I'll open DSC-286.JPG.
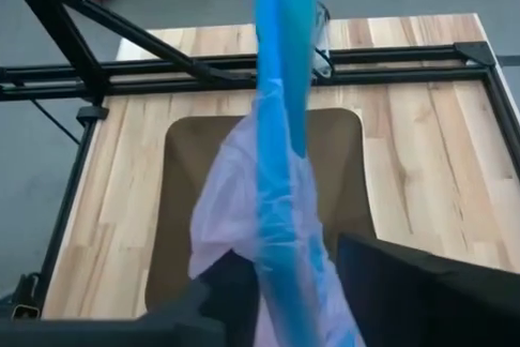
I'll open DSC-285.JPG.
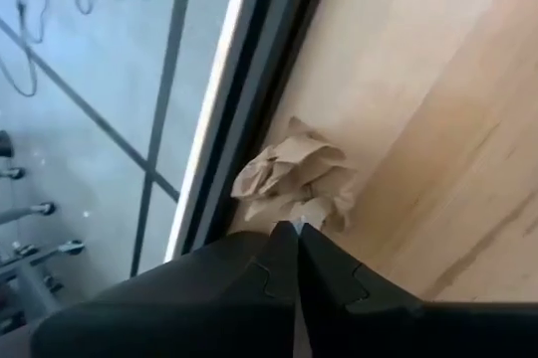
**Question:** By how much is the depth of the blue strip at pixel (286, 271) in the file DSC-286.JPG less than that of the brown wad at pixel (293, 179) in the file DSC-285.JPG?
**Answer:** 0.039 metres.

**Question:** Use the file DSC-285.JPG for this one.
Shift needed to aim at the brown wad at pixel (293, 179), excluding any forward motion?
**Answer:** Left: 0.002 metres / up: 0.012 metres.

